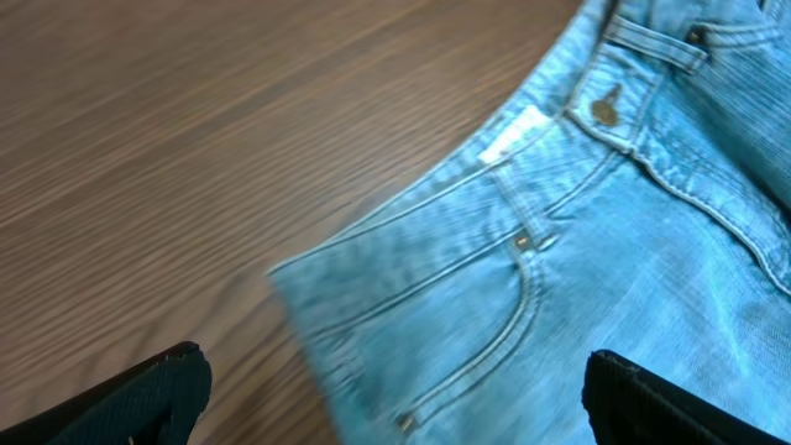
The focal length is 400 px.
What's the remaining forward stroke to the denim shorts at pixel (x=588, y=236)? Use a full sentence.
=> Counting only the direction the gripper points, the denim shorts are ahead of the jaw tips by 0.131 m.
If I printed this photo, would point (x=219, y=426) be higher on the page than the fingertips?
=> No.
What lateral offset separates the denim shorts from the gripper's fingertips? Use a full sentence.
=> Measured left/right from the fingertips, the denim shorts sit 0.110 m to the right.
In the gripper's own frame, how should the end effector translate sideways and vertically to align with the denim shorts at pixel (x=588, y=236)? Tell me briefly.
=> It's 0.110 m to the right and 0.035 m down.
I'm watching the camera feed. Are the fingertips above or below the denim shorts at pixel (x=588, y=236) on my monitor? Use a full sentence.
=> In the picture, the fingertips are below the denim shorts at pixel (x=588, y=236).
